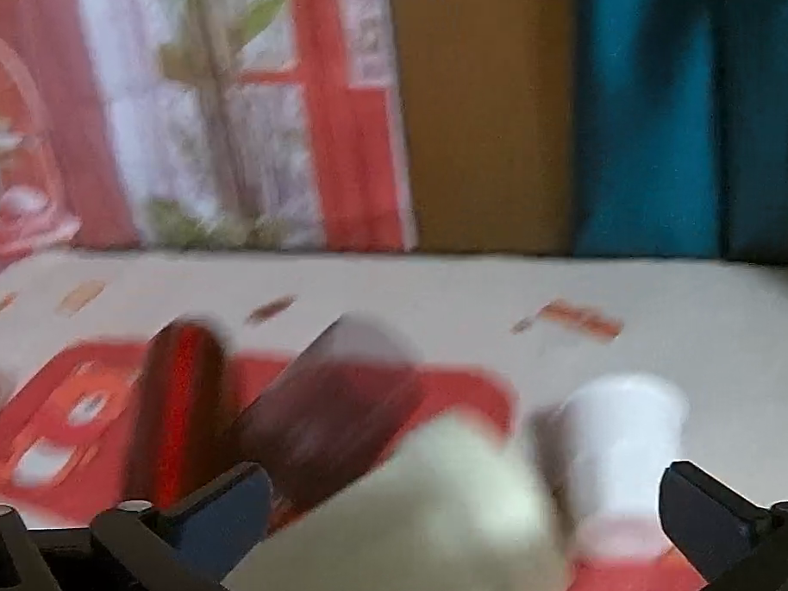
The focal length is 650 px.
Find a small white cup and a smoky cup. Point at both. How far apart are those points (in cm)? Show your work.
Small white cup: pixel (622, 448), depth ≈ 26.7 cm
Smoky cup: pixel (333, 413), depth ≈ 30.2 cm
Difference across the image ≈ 13.1 cm
Depth difference = 30.2 − 26.7 = 3.5 cm
Total distance = √(difference across the image² + depth difference²) = √(13.1² + 3.5²) = 13.6 cm
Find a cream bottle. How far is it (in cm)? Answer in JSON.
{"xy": [410, 534], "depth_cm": 20.7}
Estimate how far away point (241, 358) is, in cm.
43.7
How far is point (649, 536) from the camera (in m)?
0.262
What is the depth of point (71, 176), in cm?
76.4
